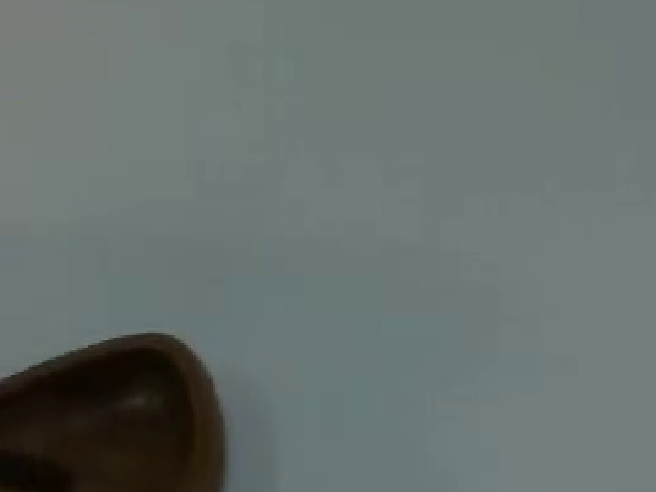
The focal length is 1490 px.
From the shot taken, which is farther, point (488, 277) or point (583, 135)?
point (583, 135)

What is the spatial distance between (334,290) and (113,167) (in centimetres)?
10.7

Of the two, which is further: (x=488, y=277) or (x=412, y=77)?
(x=412, y=77)

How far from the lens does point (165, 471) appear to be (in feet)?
1.51

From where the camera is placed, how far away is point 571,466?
47.3cm

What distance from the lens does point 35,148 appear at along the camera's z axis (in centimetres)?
58.7

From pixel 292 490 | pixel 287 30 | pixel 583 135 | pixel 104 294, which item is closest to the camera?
pixel 292 490

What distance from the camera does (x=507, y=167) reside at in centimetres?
57.2

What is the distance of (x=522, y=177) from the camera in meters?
0.57

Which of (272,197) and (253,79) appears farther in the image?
(253,79)

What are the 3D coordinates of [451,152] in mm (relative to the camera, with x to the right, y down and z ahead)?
(48, -36, 579)

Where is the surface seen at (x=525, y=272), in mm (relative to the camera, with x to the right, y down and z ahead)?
(70, 10, 532)

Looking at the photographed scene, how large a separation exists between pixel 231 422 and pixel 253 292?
59 mm

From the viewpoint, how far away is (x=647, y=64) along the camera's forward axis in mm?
612

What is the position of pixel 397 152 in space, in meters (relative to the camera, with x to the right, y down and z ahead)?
(0.027, -0.036, 0.580)

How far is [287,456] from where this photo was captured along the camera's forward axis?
0.48m

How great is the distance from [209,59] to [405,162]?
10.2 cm

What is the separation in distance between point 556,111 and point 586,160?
0.03 m

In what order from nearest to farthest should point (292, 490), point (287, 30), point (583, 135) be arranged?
1. point (292, 490)
2. point (583, 135)
3. point (287, 30)

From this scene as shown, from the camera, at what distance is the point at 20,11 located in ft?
2.13

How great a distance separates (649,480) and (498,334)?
76mm

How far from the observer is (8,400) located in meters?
0.47

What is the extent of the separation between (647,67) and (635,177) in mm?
66
